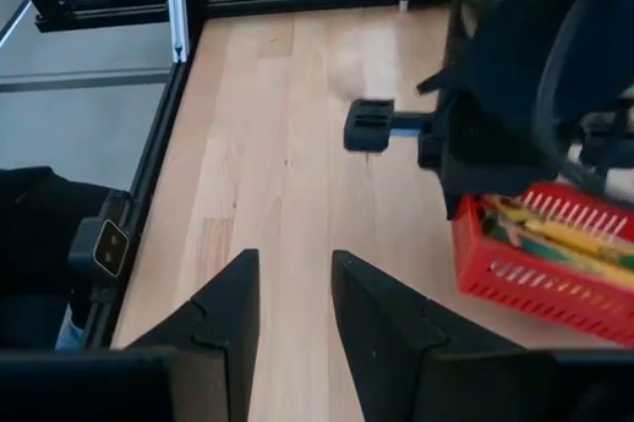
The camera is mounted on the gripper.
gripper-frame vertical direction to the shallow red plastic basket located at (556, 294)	down
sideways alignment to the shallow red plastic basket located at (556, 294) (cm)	18.6 to the right
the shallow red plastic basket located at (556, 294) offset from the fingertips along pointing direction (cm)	12.9
